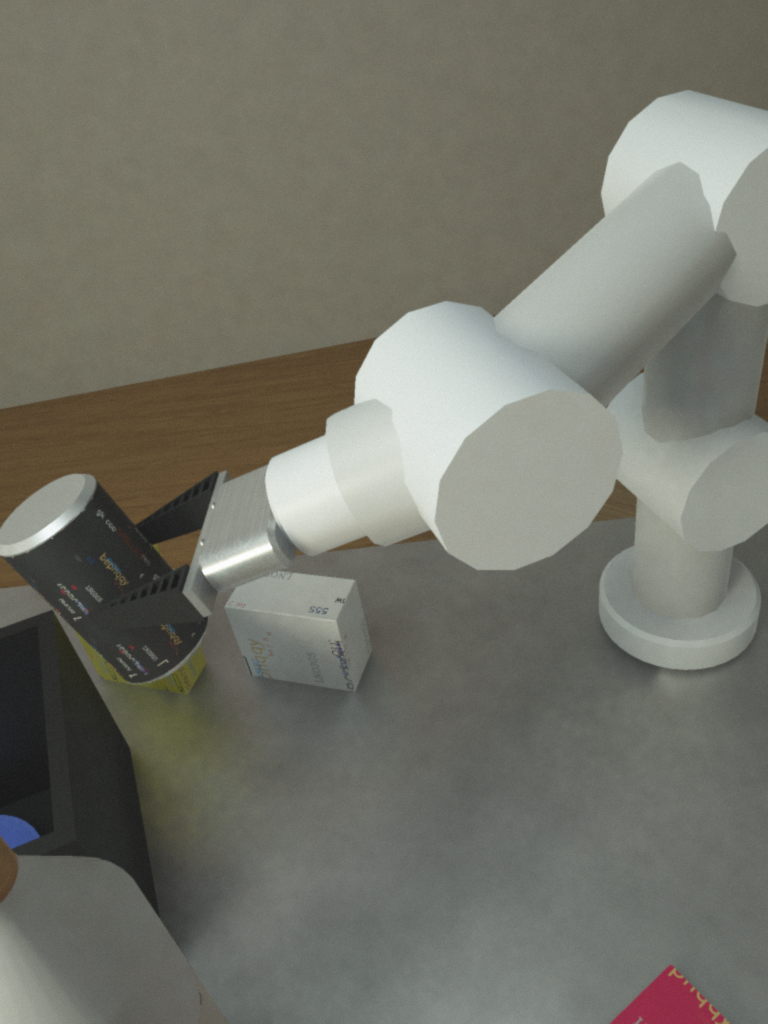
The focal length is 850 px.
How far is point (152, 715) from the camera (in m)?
0.748
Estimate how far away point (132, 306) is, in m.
2.842
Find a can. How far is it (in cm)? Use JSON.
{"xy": [95, 571], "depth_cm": 46.9}
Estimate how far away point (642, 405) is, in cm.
62.3
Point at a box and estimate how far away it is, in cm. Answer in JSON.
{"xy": [301, 629], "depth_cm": 69.9}
